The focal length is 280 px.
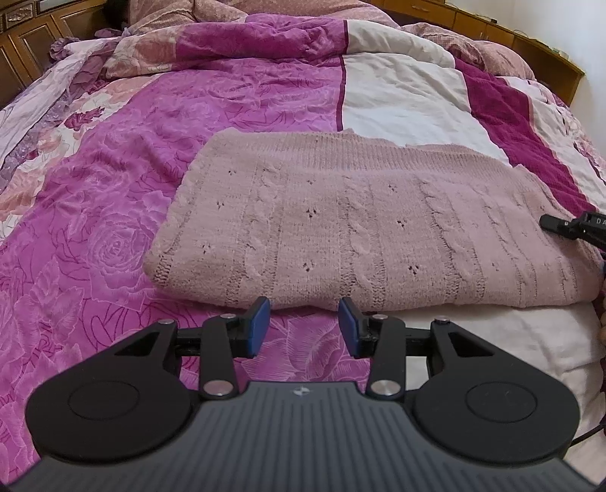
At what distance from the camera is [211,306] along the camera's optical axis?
0.618 ft

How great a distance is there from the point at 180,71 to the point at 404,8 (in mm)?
2050

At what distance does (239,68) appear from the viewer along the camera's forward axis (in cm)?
50.5

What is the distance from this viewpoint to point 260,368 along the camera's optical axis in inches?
6.59

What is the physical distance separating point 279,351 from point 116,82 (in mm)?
722

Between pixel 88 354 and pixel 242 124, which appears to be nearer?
pixel 88 354

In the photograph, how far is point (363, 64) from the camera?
535mm

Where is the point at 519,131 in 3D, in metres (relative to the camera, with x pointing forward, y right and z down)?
(0.450, 0.466, -0.231)

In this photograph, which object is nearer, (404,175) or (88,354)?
(88,354)

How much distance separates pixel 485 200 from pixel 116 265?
362mm

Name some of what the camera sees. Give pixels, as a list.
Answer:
- pink cable-knit sweater (360, 227)

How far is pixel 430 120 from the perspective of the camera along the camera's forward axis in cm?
41.3

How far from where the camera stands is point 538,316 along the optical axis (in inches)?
7.22

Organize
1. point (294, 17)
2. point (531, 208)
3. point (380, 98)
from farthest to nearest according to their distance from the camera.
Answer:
point (294, 17) > point (380, 98) > point (531, 208)

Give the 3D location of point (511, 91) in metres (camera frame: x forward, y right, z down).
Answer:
(0.462, 0.487, -0.342)

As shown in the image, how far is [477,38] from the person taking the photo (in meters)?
1.539

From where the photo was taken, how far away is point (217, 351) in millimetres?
75

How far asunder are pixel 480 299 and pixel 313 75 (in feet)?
1.664
